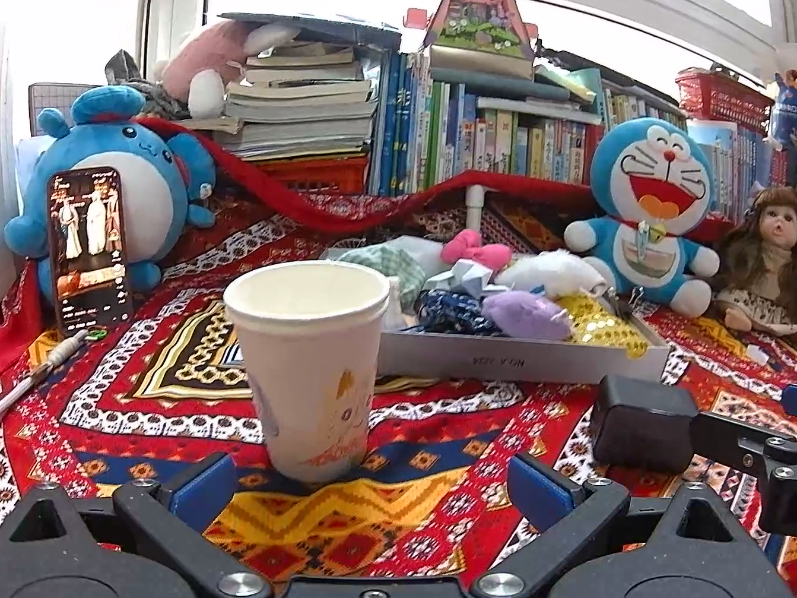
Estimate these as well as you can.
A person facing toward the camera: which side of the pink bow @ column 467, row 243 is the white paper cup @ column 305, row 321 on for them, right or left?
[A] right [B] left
[A] right
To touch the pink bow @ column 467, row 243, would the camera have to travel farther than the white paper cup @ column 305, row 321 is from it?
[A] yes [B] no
[A] yes
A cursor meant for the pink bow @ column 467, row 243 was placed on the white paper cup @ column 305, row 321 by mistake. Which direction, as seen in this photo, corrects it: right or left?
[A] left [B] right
[B] right
